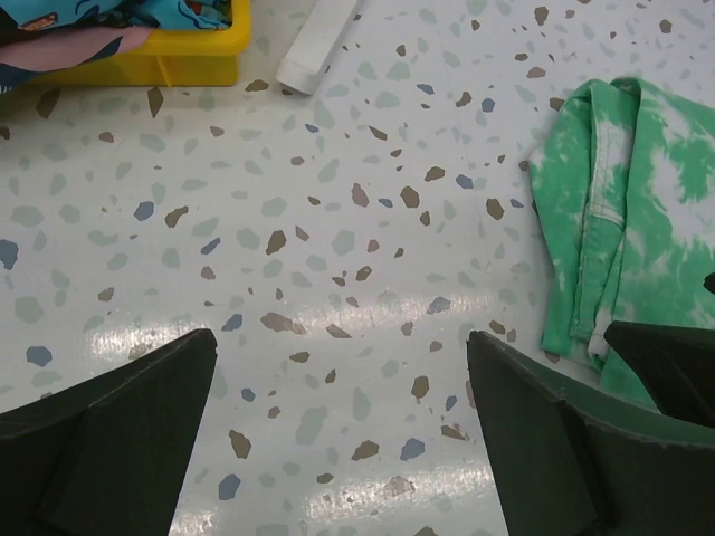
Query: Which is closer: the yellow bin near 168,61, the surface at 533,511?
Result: The surface at 533,511.
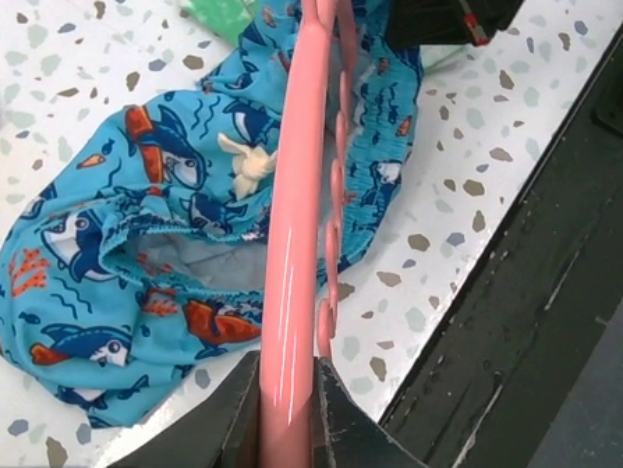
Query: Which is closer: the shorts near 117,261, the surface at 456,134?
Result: The shorts near 117,261.
